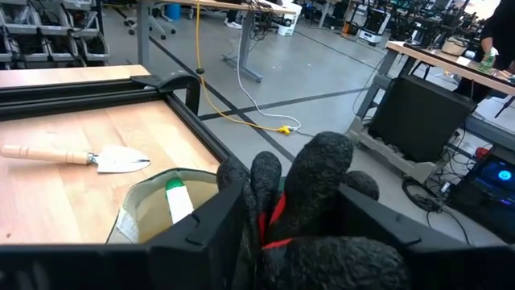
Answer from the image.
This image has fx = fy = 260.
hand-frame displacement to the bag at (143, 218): Left by 8.7 cm, down by 4.9 cm and forward by 4.7 cm.
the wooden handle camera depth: 32.5 cm.
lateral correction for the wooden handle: Left.
